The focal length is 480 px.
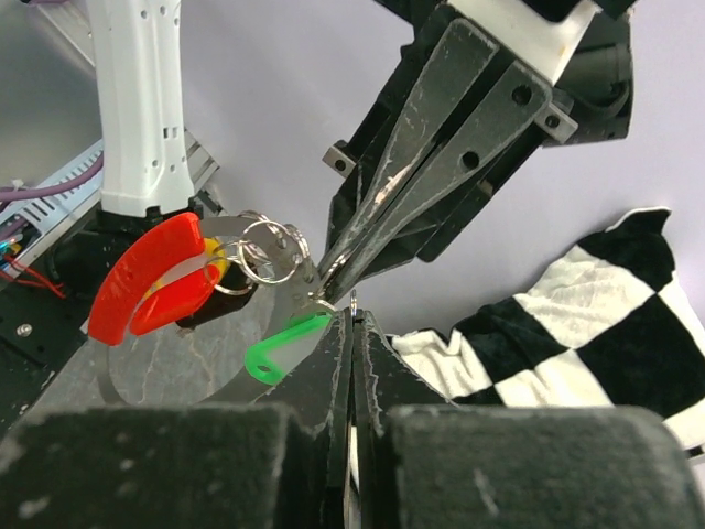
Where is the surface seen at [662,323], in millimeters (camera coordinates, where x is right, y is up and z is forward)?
(434, -82, 655)

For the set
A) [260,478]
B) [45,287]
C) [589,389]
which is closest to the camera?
[260,478]

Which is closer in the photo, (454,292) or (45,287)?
(45,287)

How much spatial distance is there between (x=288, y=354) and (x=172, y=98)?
305mm

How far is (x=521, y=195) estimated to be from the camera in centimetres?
70.5

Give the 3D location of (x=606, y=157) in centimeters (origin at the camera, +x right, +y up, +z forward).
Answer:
(35.1, 14.8, 64.9)

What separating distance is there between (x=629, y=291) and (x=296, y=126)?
0.529 m

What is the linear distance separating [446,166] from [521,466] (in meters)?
0.170

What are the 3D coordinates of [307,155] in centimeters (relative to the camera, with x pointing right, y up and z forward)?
(-6.6, 16.2, 71.3)

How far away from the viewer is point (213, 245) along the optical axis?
174 millimetres

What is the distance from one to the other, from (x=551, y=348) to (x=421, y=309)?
9.87 inches

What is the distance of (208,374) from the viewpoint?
0.565 metres

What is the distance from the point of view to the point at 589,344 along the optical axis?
0.665 m

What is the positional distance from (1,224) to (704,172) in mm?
834

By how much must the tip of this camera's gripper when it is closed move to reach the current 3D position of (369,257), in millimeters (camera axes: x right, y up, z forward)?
(6, 20, 33)

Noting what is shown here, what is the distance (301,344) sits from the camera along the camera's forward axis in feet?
0.515

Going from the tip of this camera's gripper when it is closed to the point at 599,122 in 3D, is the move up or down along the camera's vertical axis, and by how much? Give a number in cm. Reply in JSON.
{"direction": "up", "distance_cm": 9.4}

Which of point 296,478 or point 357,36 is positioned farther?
point 357,36

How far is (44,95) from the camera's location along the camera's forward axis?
1.744ft

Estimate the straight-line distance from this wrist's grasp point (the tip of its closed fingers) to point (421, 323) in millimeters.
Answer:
752

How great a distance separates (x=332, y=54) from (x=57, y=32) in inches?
13.24

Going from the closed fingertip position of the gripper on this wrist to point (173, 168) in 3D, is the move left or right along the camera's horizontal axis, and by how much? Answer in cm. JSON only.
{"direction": "left", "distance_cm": 15.2}

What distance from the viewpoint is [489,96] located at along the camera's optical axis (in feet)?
0.620

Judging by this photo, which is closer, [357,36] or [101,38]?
[101,38]

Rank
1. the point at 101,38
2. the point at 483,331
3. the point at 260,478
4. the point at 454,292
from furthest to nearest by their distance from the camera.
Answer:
1. the point at 454,292
2. the point at 483,331
3. the point at 101,38
4. the point at 260,478

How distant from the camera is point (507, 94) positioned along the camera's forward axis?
0.188m

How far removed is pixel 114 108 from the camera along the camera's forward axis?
14.59 inches
